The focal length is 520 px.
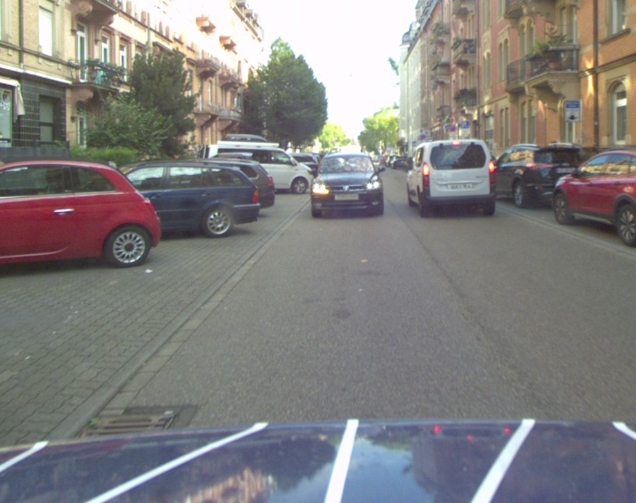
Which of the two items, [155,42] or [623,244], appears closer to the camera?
[623,244]

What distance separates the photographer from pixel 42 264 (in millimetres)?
6847

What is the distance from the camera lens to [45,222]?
6.73 meters

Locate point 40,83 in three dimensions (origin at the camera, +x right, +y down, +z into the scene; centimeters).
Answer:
(-1040, -635, 1951)

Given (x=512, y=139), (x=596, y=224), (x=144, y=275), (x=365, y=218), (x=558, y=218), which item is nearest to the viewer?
(x=144, y=275)

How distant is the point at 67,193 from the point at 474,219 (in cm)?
898

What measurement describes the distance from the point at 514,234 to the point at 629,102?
7.74 m

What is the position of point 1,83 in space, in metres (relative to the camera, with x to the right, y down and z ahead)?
(-10.54, -5.65, 17.43)

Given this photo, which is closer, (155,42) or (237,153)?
(237,153)

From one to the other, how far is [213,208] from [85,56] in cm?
1757

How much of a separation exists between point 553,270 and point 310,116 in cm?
4514

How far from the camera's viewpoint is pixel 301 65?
51284 mm

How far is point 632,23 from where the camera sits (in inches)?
534

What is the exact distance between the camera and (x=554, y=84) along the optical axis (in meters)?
16.9

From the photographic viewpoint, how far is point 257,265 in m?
8.39

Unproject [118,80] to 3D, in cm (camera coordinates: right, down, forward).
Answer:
(-915, -788, 2363)

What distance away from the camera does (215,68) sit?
39556 millimetres

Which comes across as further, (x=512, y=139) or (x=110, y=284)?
(x=512, y=139)

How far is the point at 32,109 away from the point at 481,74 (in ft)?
81.2

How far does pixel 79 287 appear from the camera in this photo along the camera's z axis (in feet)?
23.0

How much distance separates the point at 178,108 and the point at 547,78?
15.8 metres

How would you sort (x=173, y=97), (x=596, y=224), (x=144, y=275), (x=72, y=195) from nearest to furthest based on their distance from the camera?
(x=72, y=195) < (x=144, y=275) < (x=596, y=224) < (x=173, y=97)

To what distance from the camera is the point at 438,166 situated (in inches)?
456
